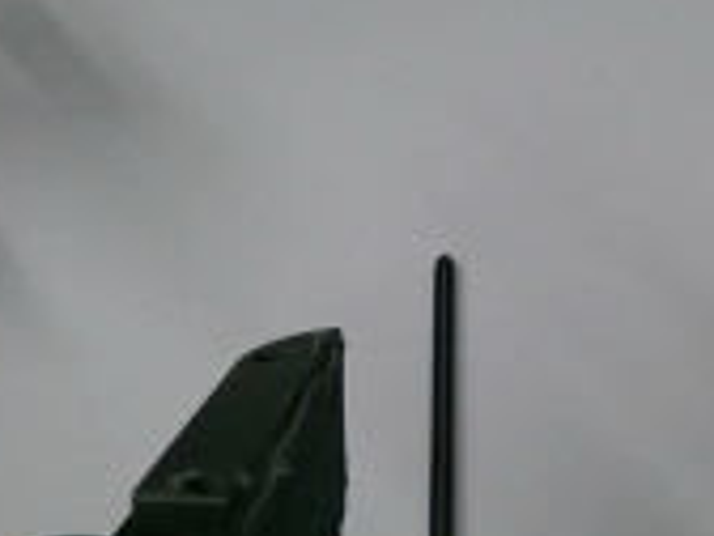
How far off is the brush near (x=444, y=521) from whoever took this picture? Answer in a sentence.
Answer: I'd estimate 0.214 m.
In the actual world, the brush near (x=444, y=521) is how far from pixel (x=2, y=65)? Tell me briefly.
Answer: Estimated: 0.255 m.
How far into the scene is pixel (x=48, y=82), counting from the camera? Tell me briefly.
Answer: Depth: 0.357 m.
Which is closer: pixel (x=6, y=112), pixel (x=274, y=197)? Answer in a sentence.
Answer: The nearer one is pixel (x=274, y=197).
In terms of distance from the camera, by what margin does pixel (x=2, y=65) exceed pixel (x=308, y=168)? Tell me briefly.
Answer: 0.073 m more distance.
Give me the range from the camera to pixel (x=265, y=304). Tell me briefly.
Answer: Roughly 0.271 m from the viewpoint.
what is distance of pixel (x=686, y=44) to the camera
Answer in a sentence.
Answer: The depth is 0.287 m.
